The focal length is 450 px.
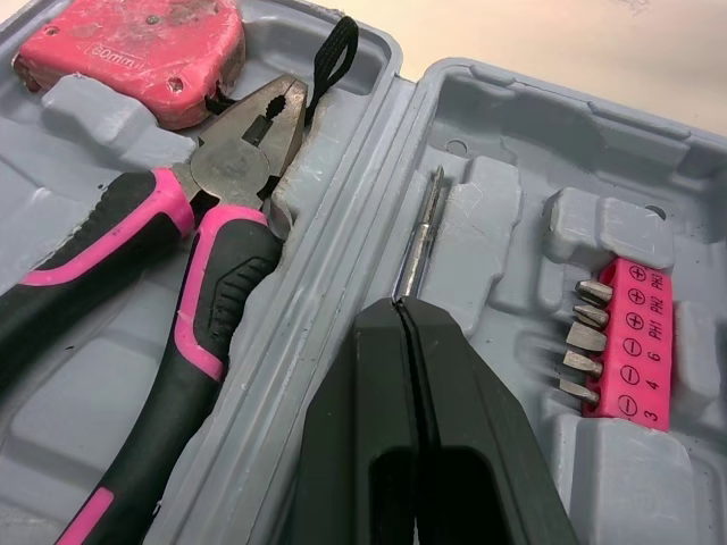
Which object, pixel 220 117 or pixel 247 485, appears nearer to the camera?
pixel 247 485

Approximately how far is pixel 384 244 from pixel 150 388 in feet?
0.22

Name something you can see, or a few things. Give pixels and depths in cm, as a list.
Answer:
- thin metal shaft (423,234): 12.6 cm
- hinge (329,273): 11.2 cm

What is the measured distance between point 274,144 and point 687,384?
12.7cm

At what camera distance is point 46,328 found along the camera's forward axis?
0.10 meters

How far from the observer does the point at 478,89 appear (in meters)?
0.15

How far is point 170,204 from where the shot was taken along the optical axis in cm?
11.1

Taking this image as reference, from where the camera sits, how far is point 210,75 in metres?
0.14

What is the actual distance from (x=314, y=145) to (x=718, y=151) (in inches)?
5.08

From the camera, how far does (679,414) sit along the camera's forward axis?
0.354ft

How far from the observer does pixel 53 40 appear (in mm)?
138

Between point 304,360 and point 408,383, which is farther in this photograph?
point 304,360

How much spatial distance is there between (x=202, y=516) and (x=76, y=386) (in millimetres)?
45

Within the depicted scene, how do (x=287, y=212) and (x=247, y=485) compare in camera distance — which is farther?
(x=287, y=212)

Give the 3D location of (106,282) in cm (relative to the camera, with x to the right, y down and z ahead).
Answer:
(-6.0, 0.3, 10.5)

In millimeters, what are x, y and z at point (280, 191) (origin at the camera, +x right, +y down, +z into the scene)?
(-22, -22, 123)

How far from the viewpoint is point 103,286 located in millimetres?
106

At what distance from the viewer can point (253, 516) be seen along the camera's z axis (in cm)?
8.6
